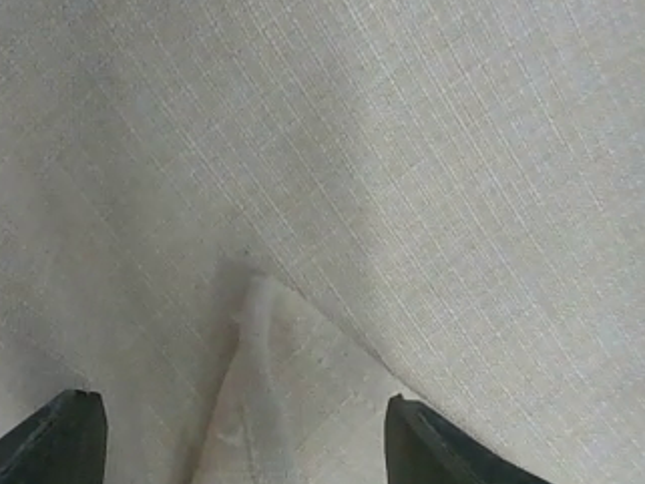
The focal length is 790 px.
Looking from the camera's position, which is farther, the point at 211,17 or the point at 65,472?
the point at 211,17

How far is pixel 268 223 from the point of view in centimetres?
17.8

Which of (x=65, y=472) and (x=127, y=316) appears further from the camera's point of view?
(x=127, y=316)

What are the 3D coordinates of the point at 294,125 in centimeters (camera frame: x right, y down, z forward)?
(-0.6, -2.5, 17.6)

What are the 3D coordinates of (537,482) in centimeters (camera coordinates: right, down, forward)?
(2.7, 3.1, 10.0)

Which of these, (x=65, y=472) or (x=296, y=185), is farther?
(x=296, y=185)

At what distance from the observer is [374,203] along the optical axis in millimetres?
182

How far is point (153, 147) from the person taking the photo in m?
0.170

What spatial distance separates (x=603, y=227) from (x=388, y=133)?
59mm

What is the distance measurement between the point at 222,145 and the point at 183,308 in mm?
37

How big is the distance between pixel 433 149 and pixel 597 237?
0.047 metres

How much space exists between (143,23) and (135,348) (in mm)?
70

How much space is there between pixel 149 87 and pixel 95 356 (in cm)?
6.0

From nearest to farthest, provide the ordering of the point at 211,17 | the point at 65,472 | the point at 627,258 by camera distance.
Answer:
the point at 65,472 → the point at 211,17 → the point at 627,258

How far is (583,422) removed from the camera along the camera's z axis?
0.203 meters

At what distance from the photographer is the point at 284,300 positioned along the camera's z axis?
18.1 cm

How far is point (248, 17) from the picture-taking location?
0.170 metres

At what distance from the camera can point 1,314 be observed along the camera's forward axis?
167mm

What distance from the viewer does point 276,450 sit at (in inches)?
7.32

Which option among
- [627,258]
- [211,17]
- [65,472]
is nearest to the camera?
[65,472]

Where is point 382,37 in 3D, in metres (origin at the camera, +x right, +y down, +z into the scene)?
(0.013, -0.044, 0.177)

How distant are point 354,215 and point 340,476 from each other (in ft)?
0.210

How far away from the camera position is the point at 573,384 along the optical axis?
0.201 metres
